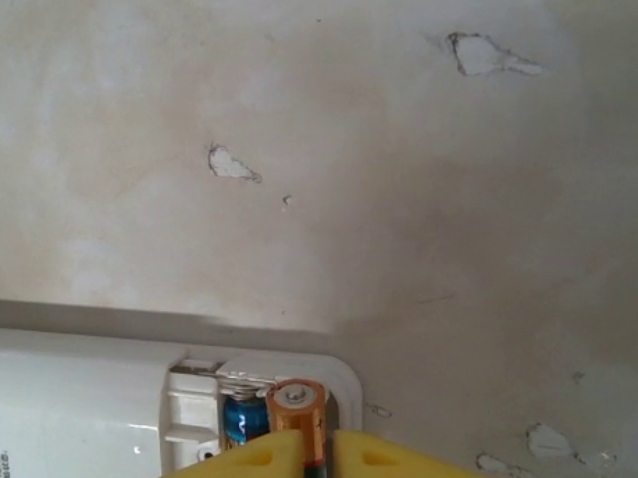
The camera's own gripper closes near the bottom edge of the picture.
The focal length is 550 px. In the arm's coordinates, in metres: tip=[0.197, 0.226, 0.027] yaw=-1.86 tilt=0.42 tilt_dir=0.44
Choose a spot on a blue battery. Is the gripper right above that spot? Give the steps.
Blue battery: pixel (243, 418)
Where the gripper would land: (336, 426)
Offset right in the picture ≈ -0.016 m
Offset up in the picture ≈ 0.002 m
Picture right, in the arm's axes = (cos(yaw), sin(yaw)) = (cos(-1.86), sin(-1.86)) = (-0.285, -0.958)
Picture up, in the arm's axes = (-sin(yaw), cos(yaw)) = (0.958, -0.285)
Move = offset right × picture right + offset up × picture up = -0.016 × (-0.285, -0.958) + 0.002 × (0.958, -0.285) = (0.006, 0.015) m
New position = tip + move = (0.197, 0.226) + (0.006, 0.015) = (0.203, 0.241) m
Distance to move = √(0.006² + 0.015²) = 0.016 m
Lined up (within 0.02 m)? 0.016 < 0.02, so yes
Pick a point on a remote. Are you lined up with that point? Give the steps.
Remote: pixel (25, 427)
Where the gripper would land: (336, 426)
Offset right in the picture ≈ -0.063 m
Offset up in the picture ≈ -0.003 m
Picture right, in the arm's axes = (cos(yaw), sin(yaw)) = (cos(-1.86), sin(-1.86)) = (-0.285, -0.958)
Picture up, in the arm's axes = (-sin(yaw), cos(yaw)) = (0.958, -0.285)
Move = offset right × picture right + offset up × picture up = -0.063 × (-0.285, -0.958) + (-0.003) × (0.958, -0.285) = (0.015, 0.061) m
New position = tip + move = (0.197, 0.226) + (0.015, 0.061) = (0.212, 0.287) m
Distance to move = √(0.015² + 0.061²) = 0.063 m
Lined up (within 0.02 m)? 0.063 ≥ 0.02, so no
